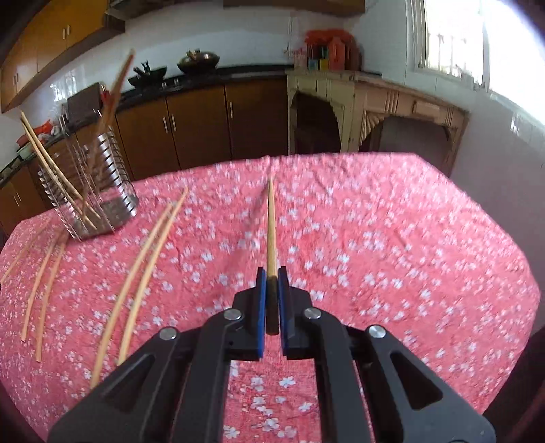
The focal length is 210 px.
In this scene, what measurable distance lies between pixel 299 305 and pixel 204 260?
0.14 m

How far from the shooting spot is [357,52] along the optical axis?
3.820ft

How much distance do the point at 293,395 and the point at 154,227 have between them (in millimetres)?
242

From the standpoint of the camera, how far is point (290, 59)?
1413mm

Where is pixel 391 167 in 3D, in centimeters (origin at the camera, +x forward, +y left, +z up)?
(37.3, -24.7, 11.4)

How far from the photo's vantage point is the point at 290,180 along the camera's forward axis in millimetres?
320

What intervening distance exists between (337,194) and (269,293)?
8.56 inches

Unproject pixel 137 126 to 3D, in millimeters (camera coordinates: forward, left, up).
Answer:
(1018, 849, 607)

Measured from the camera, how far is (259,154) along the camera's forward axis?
4.612ft

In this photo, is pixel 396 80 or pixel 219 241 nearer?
pixel 219 241

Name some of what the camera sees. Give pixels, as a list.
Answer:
- holder (92,184)

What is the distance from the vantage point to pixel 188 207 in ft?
0.89

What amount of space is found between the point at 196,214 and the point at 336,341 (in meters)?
0.24

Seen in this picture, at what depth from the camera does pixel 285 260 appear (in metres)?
0.20

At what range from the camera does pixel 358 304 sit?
0.16 meters

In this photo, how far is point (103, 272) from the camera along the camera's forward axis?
0.18 metres

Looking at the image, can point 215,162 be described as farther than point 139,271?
Yes

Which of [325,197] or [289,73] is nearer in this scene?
[325,197]
